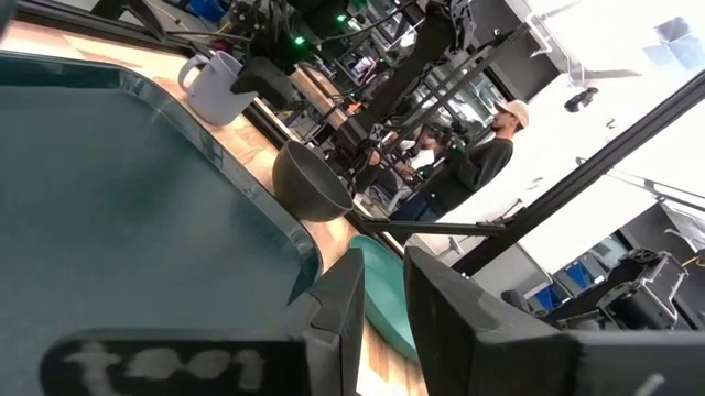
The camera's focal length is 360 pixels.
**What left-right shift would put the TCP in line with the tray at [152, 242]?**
Left by 7.3 inches.

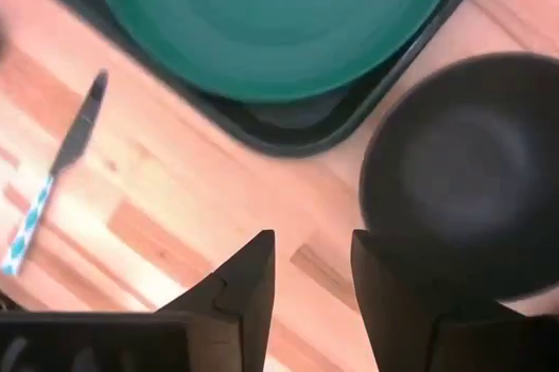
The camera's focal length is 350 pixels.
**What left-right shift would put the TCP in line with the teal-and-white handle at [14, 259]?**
Left by 10.8 inches.

